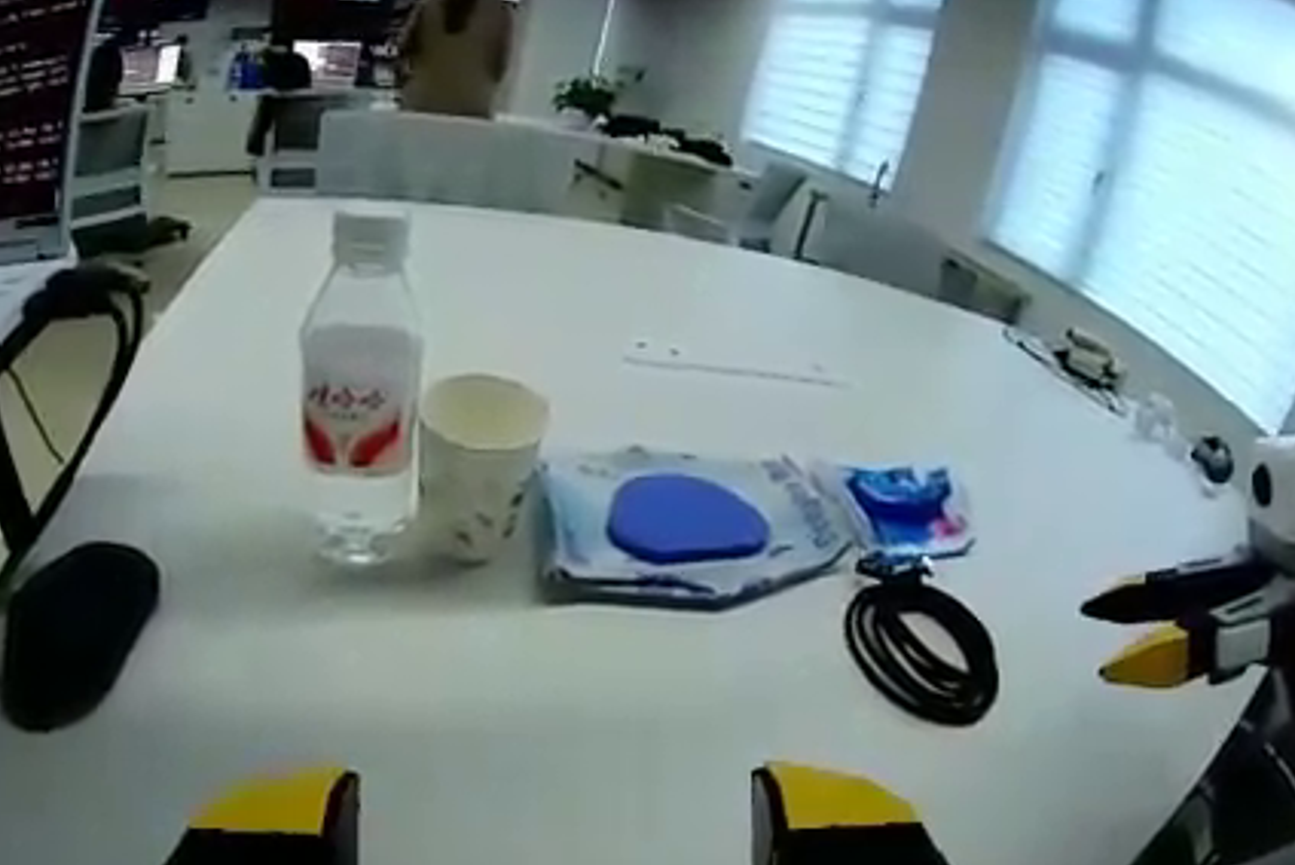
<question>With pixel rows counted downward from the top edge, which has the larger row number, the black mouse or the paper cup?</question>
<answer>the black mouse</answer>
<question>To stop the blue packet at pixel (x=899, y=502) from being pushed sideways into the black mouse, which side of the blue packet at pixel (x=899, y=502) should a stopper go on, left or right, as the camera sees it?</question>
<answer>left</answer>
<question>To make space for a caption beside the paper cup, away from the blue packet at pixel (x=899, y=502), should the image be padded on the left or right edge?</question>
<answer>left</answer>
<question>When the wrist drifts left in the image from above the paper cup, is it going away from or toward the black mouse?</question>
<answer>toward</answer>
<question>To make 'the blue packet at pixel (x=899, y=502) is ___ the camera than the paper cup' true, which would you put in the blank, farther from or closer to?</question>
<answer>farther from</answer>
